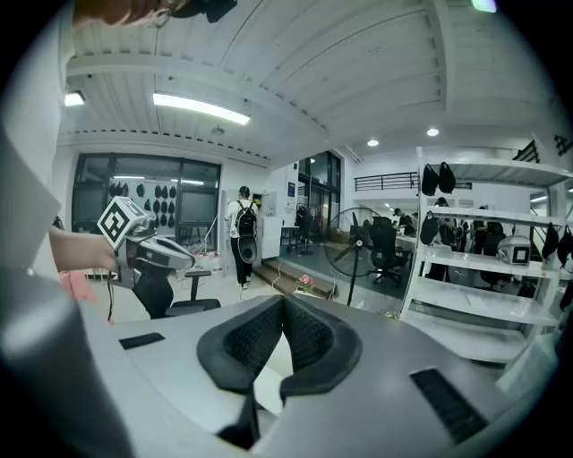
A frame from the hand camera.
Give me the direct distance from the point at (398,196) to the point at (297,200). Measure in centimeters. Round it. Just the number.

438

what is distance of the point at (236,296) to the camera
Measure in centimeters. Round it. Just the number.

201

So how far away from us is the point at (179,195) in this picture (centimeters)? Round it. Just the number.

247

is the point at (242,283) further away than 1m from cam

yes

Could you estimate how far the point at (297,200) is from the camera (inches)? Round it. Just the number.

174

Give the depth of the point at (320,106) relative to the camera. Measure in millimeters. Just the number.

1541

